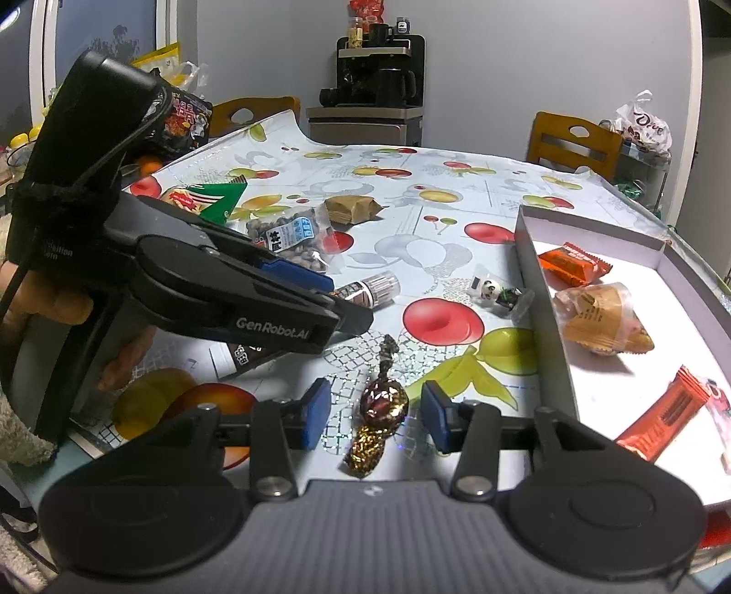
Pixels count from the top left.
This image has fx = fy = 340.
[request] Answer this for the image: the grey box at pixel 546,329 closer to the camera than the surface at 466,167? Answer yes or no.
[reply] yes
[request] What's the distance to the surface at 337,429 from the camera position? Answer in a sentence.
[reply] In this image, the depth of the surface at 337,429 is roughly 0.158 meters.
[request] What's the depth to the surface at 264,229? Answer in a sentence.
[reply] The estimated depth of the surface at 264,229 from the camera is 0.294 meters.
[request] Depth-wise, the foil-wrapped chocolate candy at pixel 380,405 or the surface at 452,531: which comes first? Answer in a sentence.
[reply] In the depth comparison of the foil-wrapped chocolate candy at pixel 380,405 and the surface at 452,531, the closer one is the surface at 452,531.
